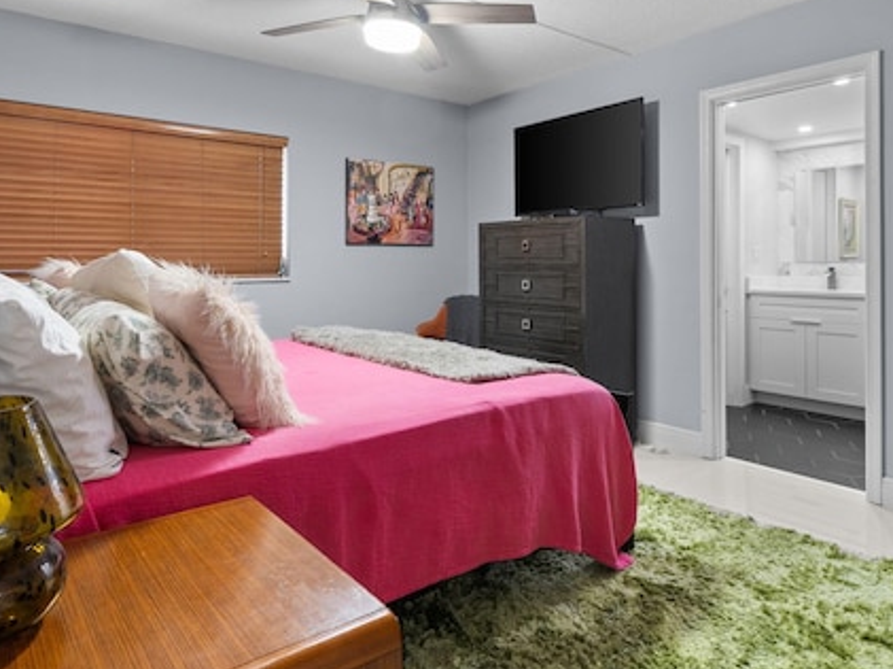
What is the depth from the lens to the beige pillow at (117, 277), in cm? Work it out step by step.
Edges: (68, 282), (151, 309)
Actual size across the line of sight: about 25.2 cm
Size in the image = sqrt((151 - 68)^2 + (309 - 282)^2) = 87 px
Focal length: about 630 px
Depth = focal length * actual size / size in the image = 630 * 25.2 / 87 = 182.5 cm
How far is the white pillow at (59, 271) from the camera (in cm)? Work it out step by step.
Edges: (29, 274), (82, 265)
Actual size across the line of sight: about 20.9 cm
Size in the image = sqrt((82 - 29)^2 + (274 - 265)^2) = 54 px
Depth = focal length * actual size / size in the image = 630 * 20.9 / 54 = 243.8 cm
